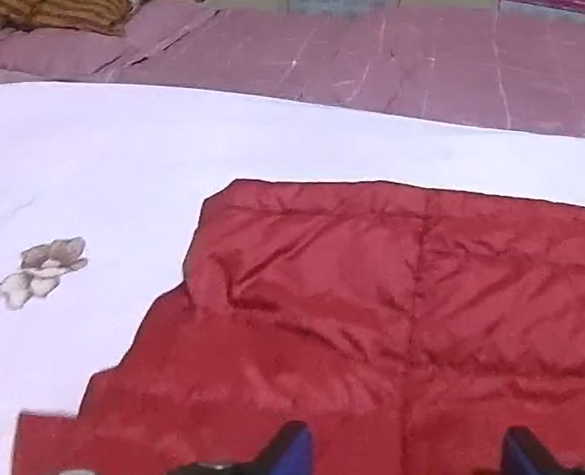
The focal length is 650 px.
Of the point at (3,109) and the point at (547,383), the more remote from the camera is the point at (3,109).
The distance from the camera to the point at (380,346) is 203 millimetres.
Going straight from the point at (182,432) to the point at (454,3) covers 2258 millimetres.
